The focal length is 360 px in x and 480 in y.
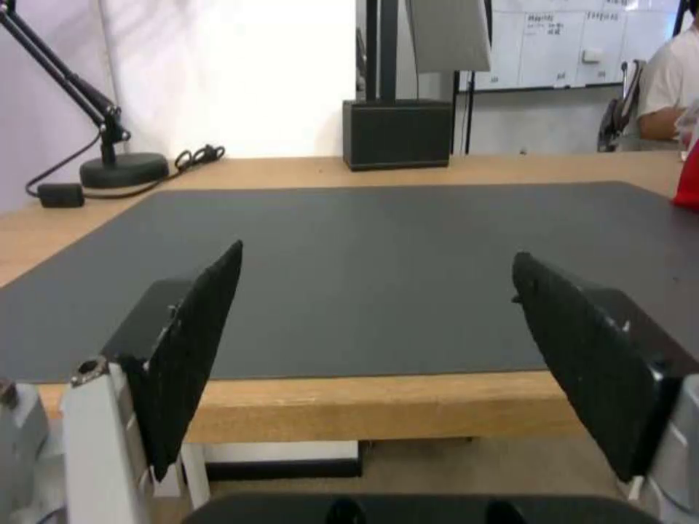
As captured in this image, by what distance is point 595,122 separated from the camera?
10.187 ft

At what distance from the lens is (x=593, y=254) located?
14.08 inches

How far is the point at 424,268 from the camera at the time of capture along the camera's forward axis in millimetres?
334

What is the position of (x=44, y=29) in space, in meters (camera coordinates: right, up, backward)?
(-0.628, 0.358, -0.721)

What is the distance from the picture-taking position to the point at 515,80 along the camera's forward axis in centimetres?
287.7

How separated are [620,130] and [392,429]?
2457mm

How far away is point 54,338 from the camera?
25.9cm

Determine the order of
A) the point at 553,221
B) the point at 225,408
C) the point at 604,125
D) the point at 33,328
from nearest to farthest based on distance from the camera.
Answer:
the point at 225,408, the point at 33,328, the point at 553,221, the point at 604,125

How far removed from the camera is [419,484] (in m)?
1.131

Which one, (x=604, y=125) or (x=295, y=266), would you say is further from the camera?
(x=604, y=125)

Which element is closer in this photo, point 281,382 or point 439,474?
point 281,382

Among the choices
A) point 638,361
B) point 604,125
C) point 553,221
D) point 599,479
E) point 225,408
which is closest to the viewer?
point 638,361

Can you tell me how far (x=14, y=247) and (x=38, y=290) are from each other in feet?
0.478

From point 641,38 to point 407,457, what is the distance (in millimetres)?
3259

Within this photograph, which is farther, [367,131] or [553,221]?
[367,131]

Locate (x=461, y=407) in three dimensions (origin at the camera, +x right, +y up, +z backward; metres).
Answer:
(0.067, -0.066, -0.214)

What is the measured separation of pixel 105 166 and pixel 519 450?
134.2cm

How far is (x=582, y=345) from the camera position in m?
0.095

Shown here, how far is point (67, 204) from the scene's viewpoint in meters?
0.535

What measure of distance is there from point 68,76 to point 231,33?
31.3 cm

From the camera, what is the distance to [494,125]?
10.202ft

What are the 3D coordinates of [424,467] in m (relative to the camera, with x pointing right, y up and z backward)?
(0.247, -0.514, -1.179)

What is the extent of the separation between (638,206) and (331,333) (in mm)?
487
